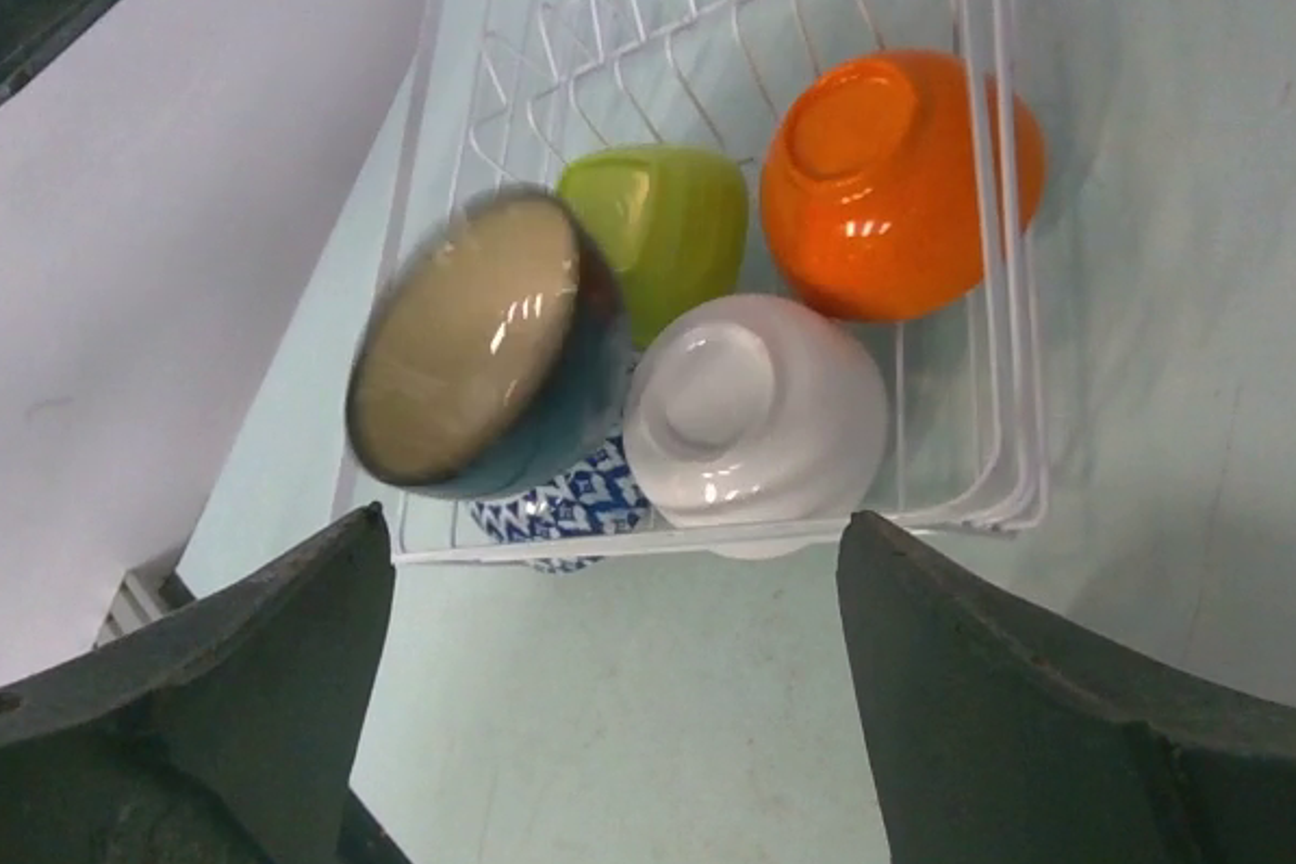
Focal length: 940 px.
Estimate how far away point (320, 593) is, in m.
0.112
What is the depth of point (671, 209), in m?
0.417
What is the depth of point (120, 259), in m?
0.736
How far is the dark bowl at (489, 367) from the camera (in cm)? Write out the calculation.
True size ≈ 11.7 cm
Edges: (358, 460), (606, 267)
Apparent size = √((606 − 358)² + (460 − 267)²) = 314 px
Distance from the camera = focal length × true size / apparent size = 940 × 11.7 / 314 = 35.0 cm
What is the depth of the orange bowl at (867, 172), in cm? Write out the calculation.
True size ≈ 10.0 cm
Edges: (857, 60), (878, 319)
Apparent size = √((878 − 857)² + (319 − 60)²) = 260 px
Distance from the camera = focal length × true size / apparent size = 940 × 10.0 / 260 = 36.2 cm
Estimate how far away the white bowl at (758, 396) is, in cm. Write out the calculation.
True size ≈ 10.3 cm
Edges: (625, 417), (887, 398)
Apparent size = √((887 − 625)² + (417 − 398)²) = 263 px
Distance from the camera = focal length × true size / apparent size = 940 × 10.3 / 263 = 36.8 cm
